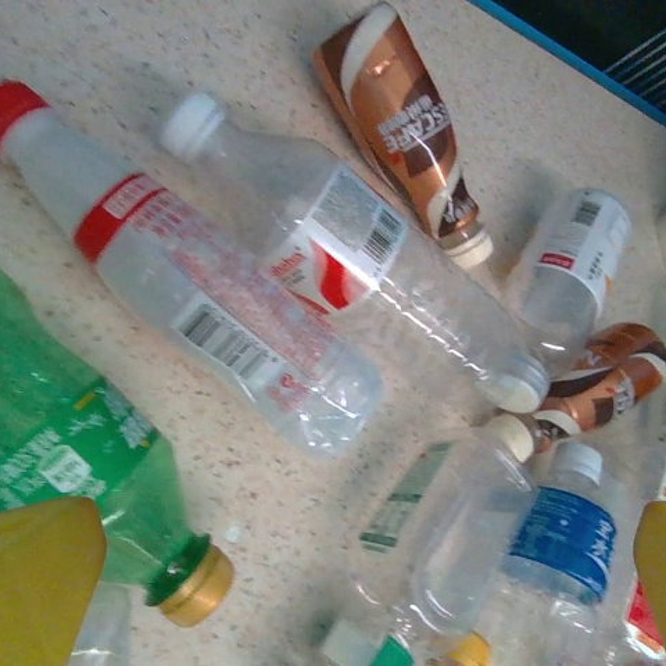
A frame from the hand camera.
- How far is the green bottle at pixel x=42, y=432 from my fingertips (centimeters)?
= 12.6
